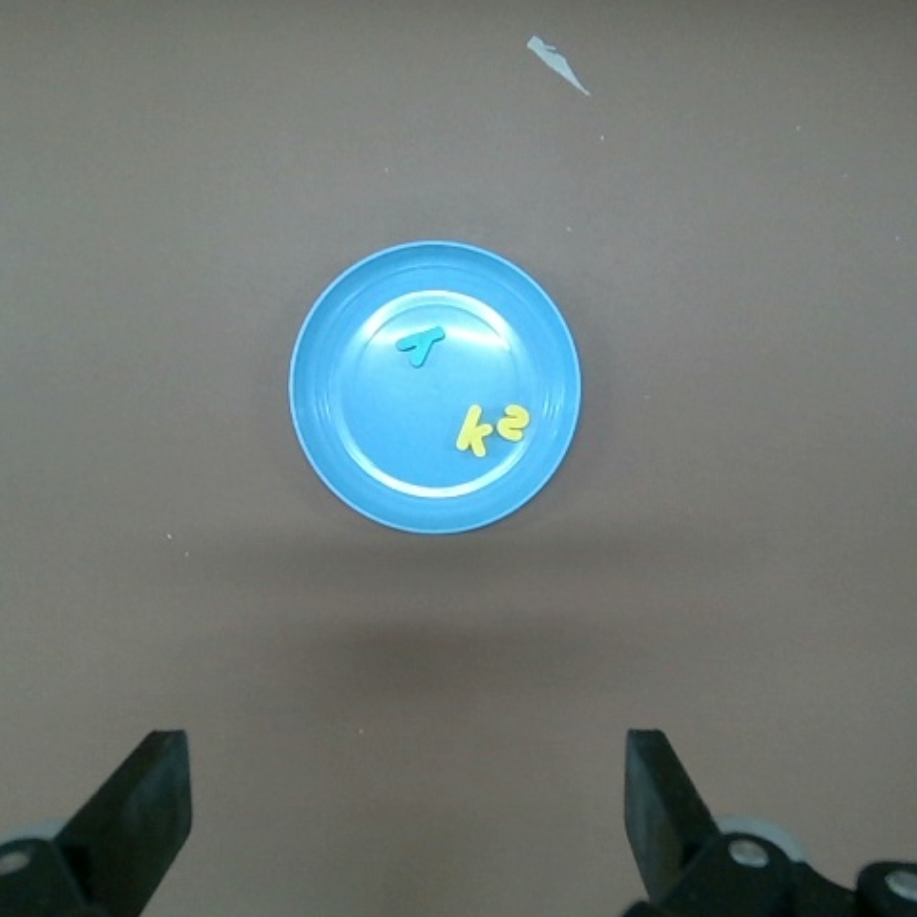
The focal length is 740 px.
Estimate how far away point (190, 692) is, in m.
0.552
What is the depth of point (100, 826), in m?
0.114
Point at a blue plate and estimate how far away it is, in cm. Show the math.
Position in the image: (436, 383)
Opposite edges: (435, 243), (435, 532)
Size in pixels = 532 - 243 = 289 px
True size: about 19.7 cm
Depth = focal length * true size / size in pixels = 740 * 19.7 / 289 = 50.4 cm
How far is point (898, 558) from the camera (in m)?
0.540
